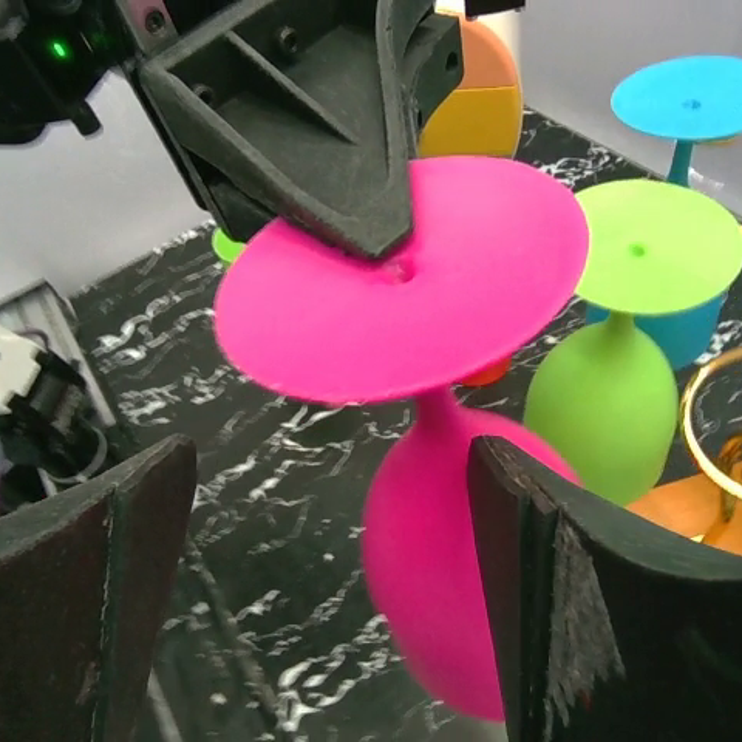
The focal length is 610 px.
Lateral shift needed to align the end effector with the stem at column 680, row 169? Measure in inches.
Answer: right 7.0
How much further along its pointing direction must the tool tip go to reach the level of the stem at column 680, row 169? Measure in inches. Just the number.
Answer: 7.9
